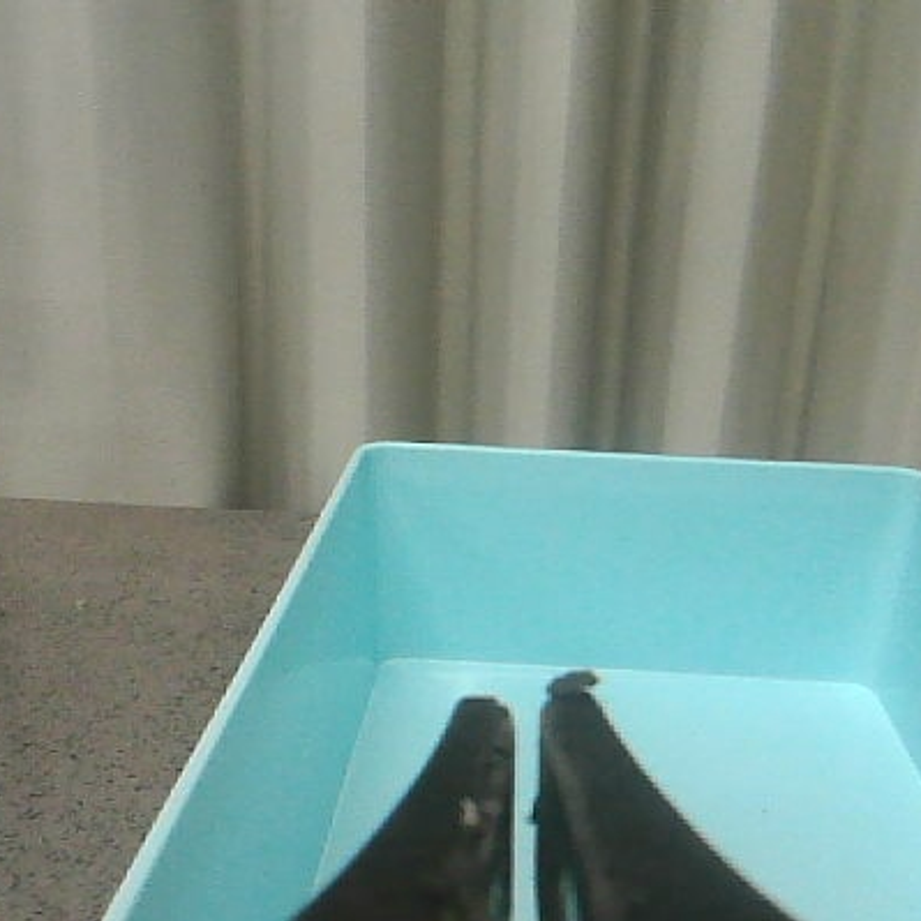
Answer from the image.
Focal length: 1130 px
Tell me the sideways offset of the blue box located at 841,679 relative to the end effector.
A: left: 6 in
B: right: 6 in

B

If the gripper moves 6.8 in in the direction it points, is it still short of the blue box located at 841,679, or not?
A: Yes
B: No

A

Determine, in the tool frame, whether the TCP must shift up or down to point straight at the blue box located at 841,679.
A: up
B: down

B

